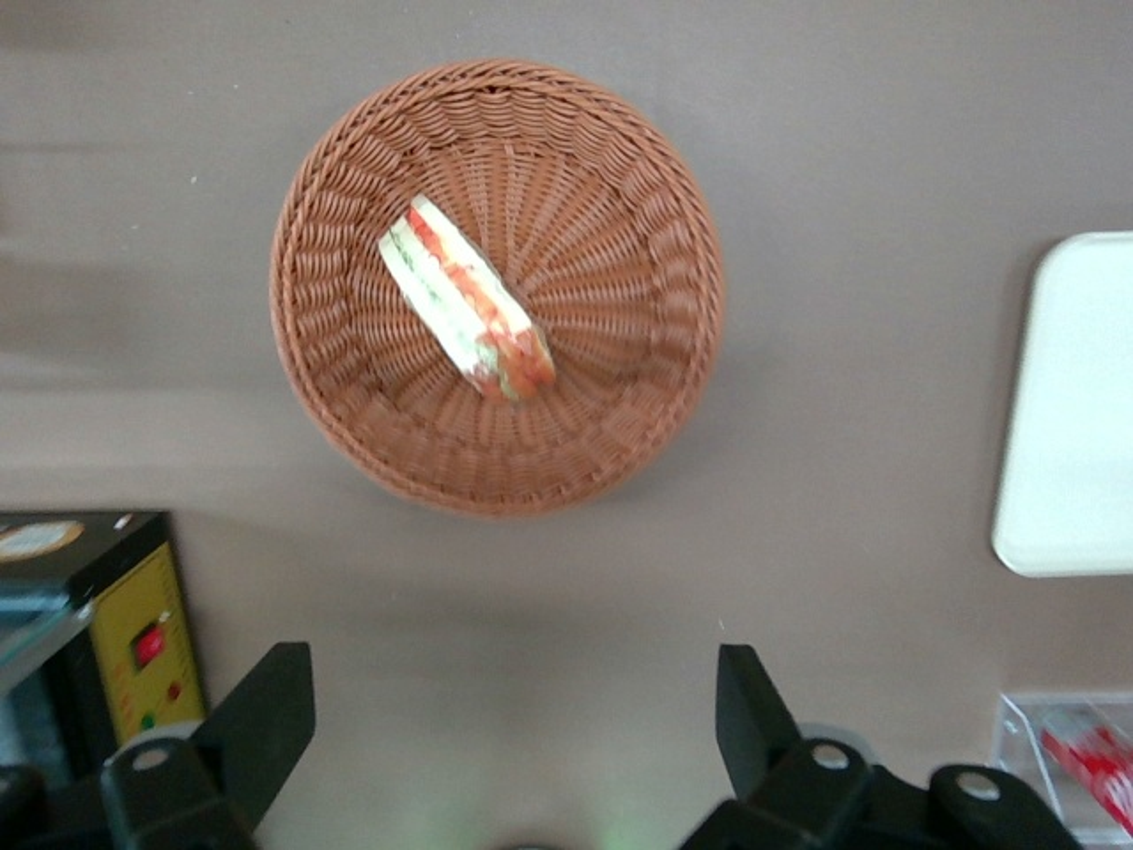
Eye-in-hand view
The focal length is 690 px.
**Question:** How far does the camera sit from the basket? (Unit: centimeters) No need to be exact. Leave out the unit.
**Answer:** 49

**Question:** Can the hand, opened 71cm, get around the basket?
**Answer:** Yes

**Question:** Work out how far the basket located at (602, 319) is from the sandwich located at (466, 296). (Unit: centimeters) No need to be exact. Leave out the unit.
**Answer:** 12

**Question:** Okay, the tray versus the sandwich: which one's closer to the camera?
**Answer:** sandwich

